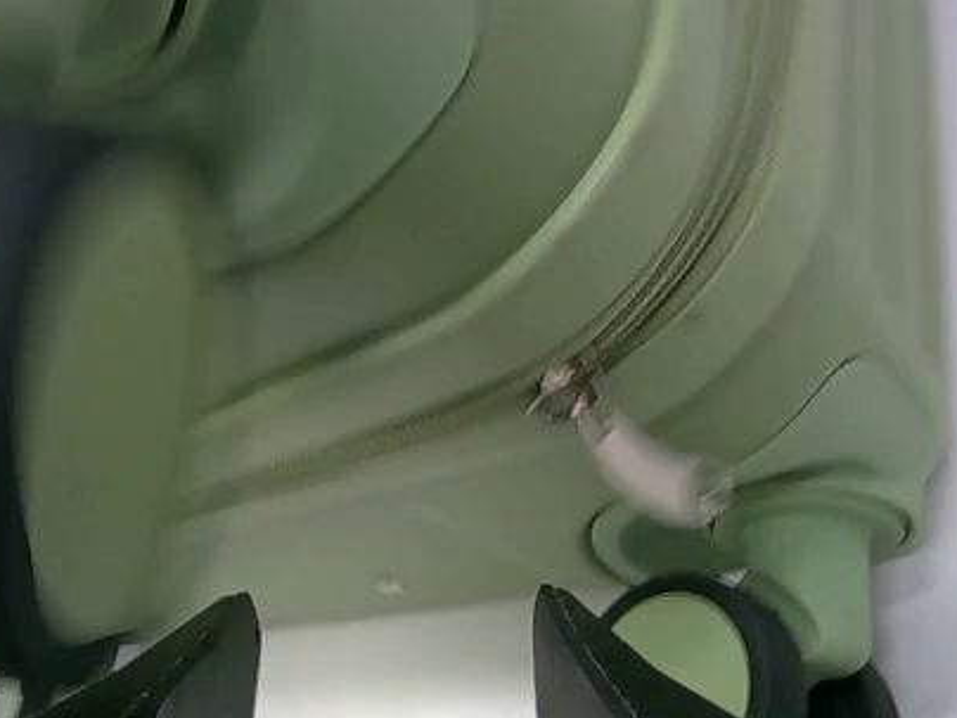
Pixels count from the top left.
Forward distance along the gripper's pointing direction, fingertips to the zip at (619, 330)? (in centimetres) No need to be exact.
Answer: 4 centimetres
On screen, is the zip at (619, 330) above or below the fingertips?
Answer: above
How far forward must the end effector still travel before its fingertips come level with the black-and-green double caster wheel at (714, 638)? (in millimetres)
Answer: 14 millimetres
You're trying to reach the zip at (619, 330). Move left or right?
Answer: right
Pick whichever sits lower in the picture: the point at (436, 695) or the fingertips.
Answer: the point at (436, 695)
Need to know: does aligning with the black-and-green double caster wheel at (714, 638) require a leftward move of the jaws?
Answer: no
